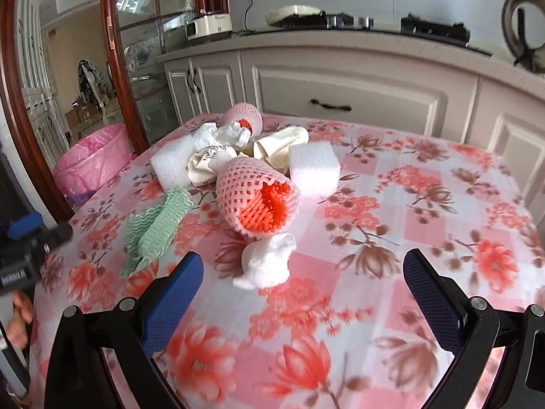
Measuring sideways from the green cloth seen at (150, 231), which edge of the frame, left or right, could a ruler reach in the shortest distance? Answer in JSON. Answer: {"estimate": "left"}
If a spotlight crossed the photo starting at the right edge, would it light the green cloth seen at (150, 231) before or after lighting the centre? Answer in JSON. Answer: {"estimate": "after"}
